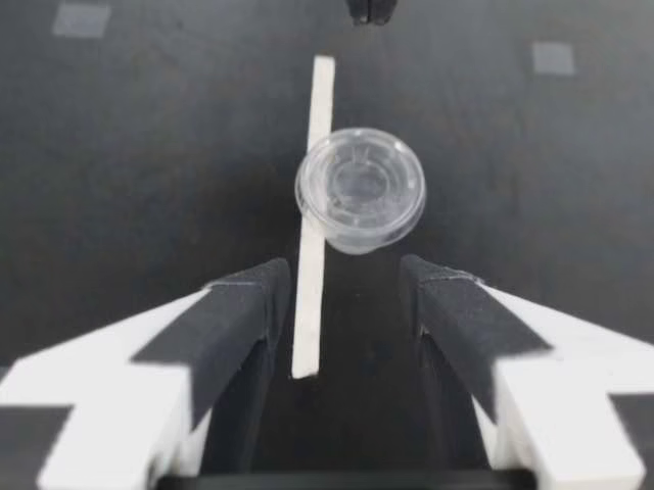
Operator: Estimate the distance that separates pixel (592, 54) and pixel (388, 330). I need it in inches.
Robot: Around 6.5 in, point to point.
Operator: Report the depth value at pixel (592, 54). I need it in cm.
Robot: Approximately 29.8 cm.
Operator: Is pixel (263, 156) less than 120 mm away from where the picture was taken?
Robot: no
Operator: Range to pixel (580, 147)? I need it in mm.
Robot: Maybe 275 mm.
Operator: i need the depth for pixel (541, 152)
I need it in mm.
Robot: It's about 272 mm away.
